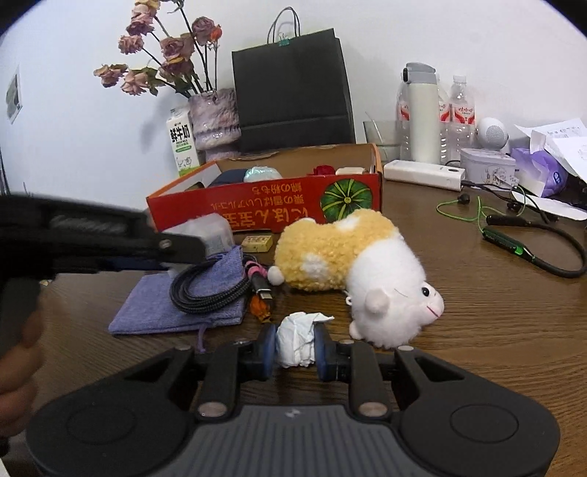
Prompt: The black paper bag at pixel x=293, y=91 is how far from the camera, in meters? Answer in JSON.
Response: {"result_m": 0.500}

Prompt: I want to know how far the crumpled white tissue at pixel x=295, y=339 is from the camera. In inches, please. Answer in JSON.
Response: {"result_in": 5.0}

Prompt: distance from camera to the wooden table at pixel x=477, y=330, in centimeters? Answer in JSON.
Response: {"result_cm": 16.2}

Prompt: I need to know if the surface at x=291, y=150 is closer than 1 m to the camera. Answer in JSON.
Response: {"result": true}

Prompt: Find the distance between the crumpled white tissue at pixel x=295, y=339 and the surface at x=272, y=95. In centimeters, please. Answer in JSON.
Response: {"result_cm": 56.5}

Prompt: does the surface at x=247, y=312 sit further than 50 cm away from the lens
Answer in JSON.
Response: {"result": false}

